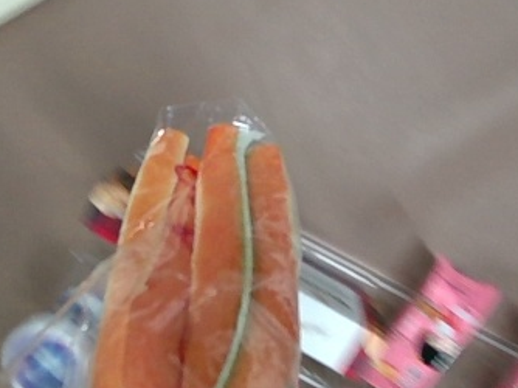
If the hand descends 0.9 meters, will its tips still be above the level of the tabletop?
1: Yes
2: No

2

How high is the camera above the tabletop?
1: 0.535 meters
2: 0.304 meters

1

